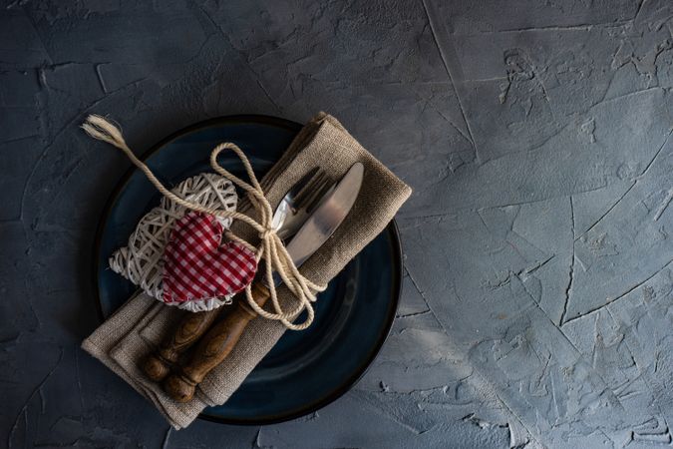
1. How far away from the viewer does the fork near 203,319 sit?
65.9 cm
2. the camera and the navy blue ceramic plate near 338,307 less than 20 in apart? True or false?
False
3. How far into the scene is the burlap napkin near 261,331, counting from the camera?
68.4 cm
